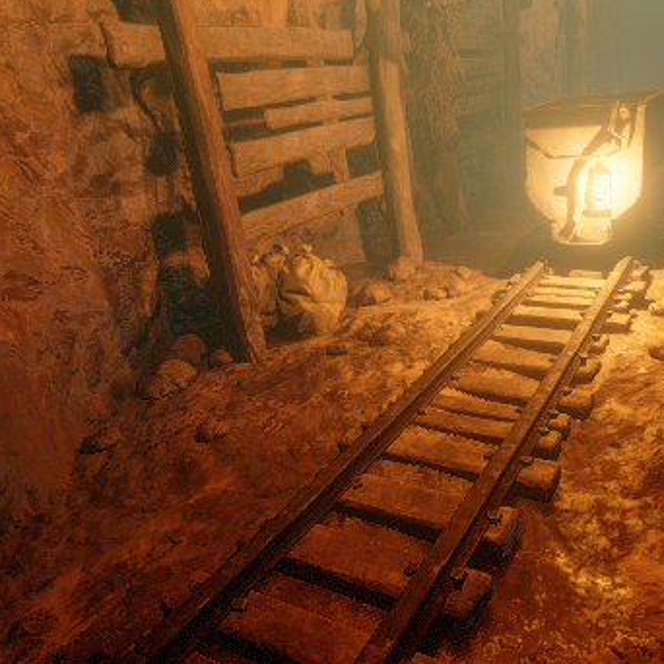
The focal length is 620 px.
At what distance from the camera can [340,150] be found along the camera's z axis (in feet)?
19.5

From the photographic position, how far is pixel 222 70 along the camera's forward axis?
500 cm

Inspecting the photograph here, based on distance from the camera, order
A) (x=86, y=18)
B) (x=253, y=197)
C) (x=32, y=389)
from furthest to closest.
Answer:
(x=253, y=197), (x=86, y=18), (x=32, y=389)

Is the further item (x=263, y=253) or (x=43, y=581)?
(x=263, y=253)

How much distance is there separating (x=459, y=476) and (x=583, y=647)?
1.07 m

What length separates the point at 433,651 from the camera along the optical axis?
2208 millimetres

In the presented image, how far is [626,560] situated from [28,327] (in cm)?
350

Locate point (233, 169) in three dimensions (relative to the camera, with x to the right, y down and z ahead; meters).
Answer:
(-0.71, -1.23, 4.86)

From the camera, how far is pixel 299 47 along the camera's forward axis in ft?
17.3

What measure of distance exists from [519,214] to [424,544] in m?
6.36

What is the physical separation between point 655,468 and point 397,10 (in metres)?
4.94

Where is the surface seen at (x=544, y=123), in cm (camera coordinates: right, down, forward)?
(183, -178, 510)

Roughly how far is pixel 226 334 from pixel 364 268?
2.40m

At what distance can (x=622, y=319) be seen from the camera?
436 cm

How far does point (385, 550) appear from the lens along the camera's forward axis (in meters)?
2.56

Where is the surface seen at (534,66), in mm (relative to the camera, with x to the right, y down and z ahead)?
(3857, -4999, 11274)

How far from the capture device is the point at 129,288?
15.7 feet

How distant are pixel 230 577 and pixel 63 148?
3066 mm

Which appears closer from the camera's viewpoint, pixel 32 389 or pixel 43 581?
pixel 43 581

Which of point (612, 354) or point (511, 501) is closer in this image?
point (511, 501)

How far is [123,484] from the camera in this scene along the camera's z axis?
140 inches

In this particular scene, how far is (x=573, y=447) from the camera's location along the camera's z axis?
3.21 meters

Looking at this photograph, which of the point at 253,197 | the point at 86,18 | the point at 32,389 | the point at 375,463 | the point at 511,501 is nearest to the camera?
the point at 511,501
